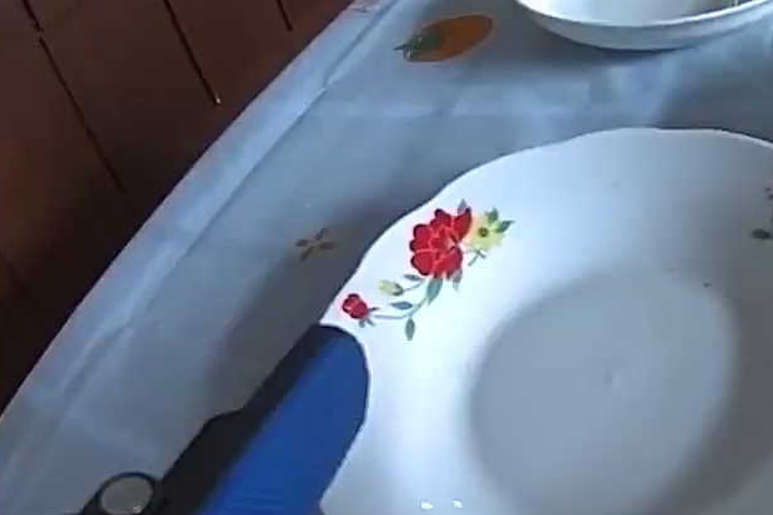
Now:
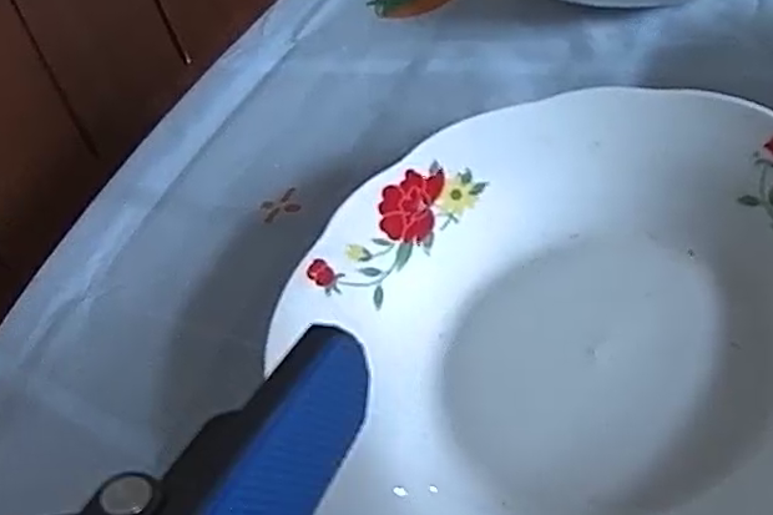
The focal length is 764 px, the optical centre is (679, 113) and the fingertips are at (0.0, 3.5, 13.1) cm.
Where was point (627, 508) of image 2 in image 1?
out of view
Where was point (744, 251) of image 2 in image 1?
[757, 282]
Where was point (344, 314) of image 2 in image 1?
[377, 345]
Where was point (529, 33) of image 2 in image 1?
[551, 76]
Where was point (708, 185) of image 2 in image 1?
[723, 220]
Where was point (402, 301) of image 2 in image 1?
[432, 333]
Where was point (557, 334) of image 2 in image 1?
[579, 363]
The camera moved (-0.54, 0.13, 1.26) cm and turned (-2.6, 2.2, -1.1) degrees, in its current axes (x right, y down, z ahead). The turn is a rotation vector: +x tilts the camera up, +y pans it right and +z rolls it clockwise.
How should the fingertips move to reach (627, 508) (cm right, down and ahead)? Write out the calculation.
Match in image 1: out of view, so can't triangulate
Depth ≈ 16.9 cm
Right of the camera ≈ -1.3 cm
Down from the camera ≈ 9.7 cm
Offset = (right, down, depth) − fingertips = (-1.3, 9.7, 16.9) − (0.0, 3.5, 13.1) = (-1.3, 6.2, 3.8) cm
Between the fingers? no
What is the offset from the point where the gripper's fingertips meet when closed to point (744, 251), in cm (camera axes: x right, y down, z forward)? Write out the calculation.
Match in image 1: (757, 282)
Lens distortion: small
With the camera's turn undone = (757, 282) rotated by (2.6, -2.2, 1.1) degrees = (724, 247)
Parallax in x = 724 − 744 = -20 px
Pixels from centre = 724 − 679 = 45 px
Depth = (focal length × move right − pixels from centre × move ahead) ÷ parallax = (764 × (-0.54) − 45 × 1.26) ÷ (-20) = (-412.56 − 56.7) ÷ (-20) = -469.26 ÷ (-20) = 23.5 cm
Right of the camera = (x − centre x) × depth ÷ focal length = (744 − 679) × 23.5 ÷ 764 = 2.0 cm
Down from the camera = (y − centre y) × depth ÷ focal length = (251 − 113) × 23.5 ÷ 764 = 4.2 cm
Offset = (right, down, depth) − fingertips = (2.0, 4.2, 23.5) − (0.0, 3.5, 13.1) = (2.0, 0.7, 10.4) cm
Between the fingers? no
